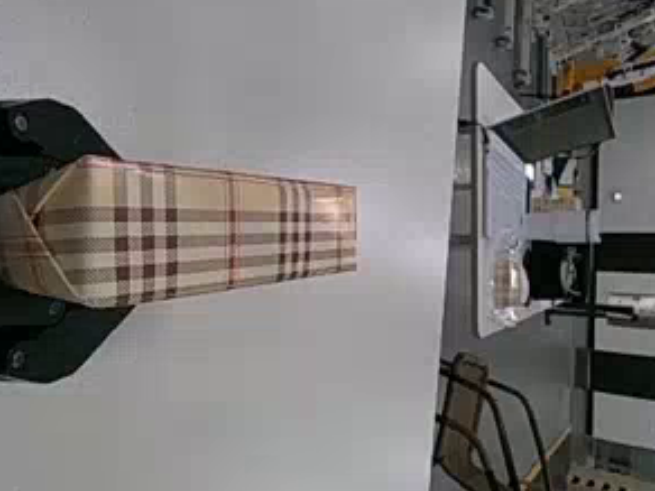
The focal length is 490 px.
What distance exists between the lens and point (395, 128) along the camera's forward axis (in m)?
0.445

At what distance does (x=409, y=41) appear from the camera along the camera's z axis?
47.0 cm

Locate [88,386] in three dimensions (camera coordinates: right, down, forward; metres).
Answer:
(-0.098, 0.058, 0.201)

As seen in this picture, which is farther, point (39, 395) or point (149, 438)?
point (149, 438)

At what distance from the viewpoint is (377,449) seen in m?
0.420

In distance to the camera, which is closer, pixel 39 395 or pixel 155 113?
pixel 39 395

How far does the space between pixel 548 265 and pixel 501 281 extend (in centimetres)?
37.1

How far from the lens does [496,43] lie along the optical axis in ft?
11.718

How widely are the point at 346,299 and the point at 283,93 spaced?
159 millimetres

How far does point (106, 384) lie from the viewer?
0.208 meters

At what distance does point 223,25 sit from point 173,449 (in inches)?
8.69

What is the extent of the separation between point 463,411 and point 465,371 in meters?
0.169

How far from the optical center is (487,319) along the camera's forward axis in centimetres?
105.5

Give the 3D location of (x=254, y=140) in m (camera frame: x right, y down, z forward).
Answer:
(-0.043, -0.062, 0.285)

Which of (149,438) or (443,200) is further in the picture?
(443,200)

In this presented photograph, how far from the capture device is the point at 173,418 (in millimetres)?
238

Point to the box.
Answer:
[220, 234]

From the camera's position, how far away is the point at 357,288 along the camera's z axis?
388 mm
